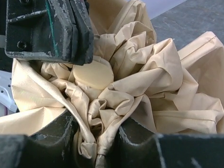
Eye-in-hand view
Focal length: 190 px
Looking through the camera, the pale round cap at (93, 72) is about 10.2 cm away.
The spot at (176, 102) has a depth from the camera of 12.5 cm.
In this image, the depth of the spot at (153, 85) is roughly 11.1 cm.
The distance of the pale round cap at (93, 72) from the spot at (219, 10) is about 64.6 cm.
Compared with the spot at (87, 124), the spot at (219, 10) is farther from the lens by 50.9 cm.
